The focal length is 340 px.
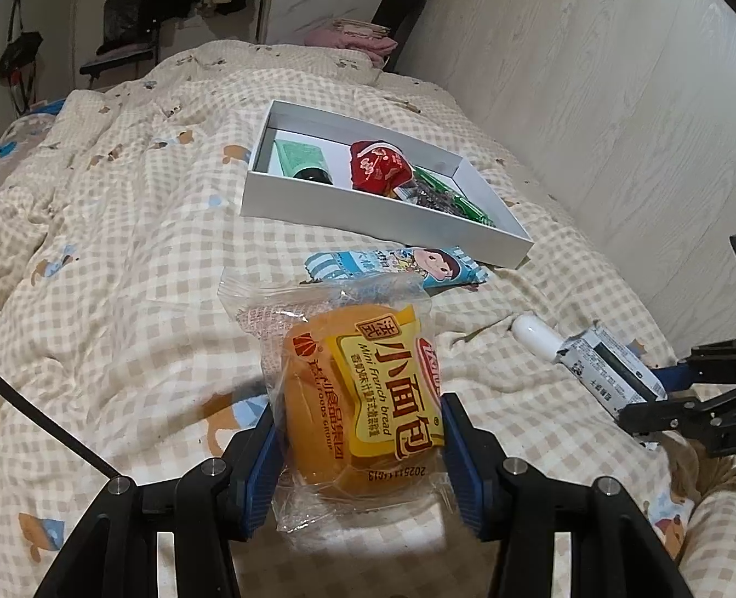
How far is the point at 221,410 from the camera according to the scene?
0.425ft

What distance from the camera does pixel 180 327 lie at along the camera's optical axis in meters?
0.14

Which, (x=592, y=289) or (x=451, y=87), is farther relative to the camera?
(x=451, y=87)

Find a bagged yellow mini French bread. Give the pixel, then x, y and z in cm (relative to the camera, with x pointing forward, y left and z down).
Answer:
(366, 391), at (8.8, 0.0, 2.5)

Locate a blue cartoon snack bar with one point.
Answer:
[399, 268]

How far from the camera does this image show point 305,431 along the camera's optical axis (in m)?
0.09

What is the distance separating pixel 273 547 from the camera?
92 mm

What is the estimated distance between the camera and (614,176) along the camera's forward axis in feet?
1.88

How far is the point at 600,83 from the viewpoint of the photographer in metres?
0.54

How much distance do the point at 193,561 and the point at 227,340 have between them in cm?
11.9

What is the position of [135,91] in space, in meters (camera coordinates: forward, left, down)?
(0.656, 0.660, -0.607)

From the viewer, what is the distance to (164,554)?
8.0cm

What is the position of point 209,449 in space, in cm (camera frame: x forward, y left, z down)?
(11.6, 6.4, 6.0)

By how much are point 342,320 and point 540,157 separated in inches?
36.00

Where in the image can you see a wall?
(618, 79)

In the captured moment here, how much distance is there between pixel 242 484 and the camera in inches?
2.57

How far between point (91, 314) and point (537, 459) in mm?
309

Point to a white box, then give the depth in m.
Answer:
(372, 210), 0.245 m

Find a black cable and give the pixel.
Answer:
(16, 397)

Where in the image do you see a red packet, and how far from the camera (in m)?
(377, 166), 0.273 m

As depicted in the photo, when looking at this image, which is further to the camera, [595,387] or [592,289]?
[592,289]

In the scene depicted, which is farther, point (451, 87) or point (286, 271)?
point (451, 87)

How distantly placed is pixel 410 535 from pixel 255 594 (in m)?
0.06
